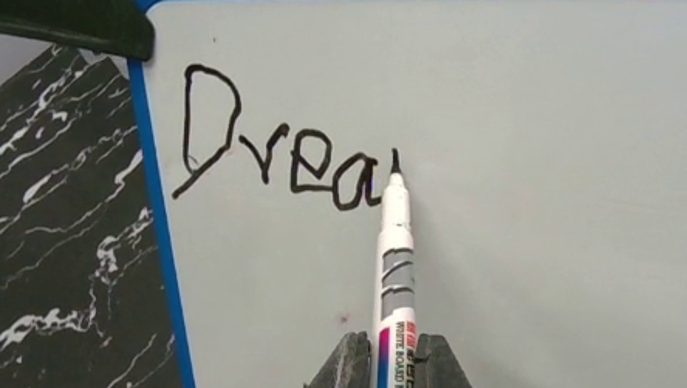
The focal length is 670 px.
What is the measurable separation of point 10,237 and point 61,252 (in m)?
0.052

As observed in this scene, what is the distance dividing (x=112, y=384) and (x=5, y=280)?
0.435 ft

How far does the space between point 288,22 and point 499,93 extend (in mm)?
68

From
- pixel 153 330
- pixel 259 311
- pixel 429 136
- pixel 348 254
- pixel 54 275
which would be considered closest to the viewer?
pixel 429 136

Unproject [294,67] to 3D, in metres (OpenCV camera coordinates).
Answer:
(-0.014, -0.038, 0.216)

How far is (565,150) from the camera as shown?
0.183m

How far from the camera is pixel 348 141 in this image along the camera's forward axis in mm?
214

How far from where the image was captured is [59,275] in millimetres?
450

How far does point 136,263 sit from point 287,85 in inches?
10.06

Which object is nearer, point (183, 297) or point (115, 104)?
point (183, 297)

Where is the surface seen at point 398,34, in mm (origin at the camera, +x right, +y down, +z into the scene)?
(16, -45, 197)

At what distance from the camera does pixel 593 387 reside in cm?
19.6

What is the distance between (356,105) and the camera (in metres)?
0.209

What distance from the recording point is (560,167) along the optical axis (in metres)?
0.184

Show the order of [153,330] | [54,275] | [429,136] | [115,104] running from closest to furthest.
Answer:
[429,136] < [153,330] < [54,275] < [115,104]

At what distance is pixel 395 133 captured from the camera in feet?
0.673

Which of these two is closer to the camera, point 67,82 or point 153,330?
point 153,330

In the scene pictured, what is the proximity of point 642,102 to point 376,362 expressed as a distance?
0.099 metres

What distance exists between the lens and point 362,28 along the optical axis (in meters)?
0.202

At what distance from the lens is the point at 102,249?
1.488 ft

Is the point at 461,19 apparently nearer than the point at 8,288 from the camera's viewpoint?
Yes

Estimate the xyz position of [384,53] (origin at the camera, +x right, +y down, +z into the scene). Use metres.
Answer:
(0.013, -0.040, 0.200)

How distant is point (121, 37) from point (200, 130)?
0.037m
